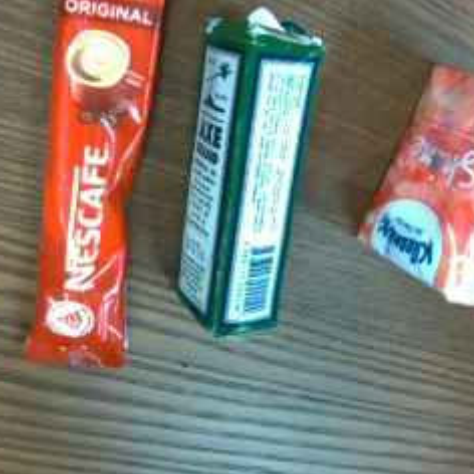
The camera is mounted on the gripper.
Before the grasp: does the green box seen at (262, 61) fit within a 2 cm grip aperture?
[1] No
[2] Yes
1
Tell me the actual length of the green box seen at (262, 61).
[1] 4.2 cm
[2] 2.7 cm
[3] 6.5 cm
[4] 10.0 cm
4
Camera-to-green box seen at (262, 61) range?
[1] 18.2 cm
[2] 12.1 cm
1
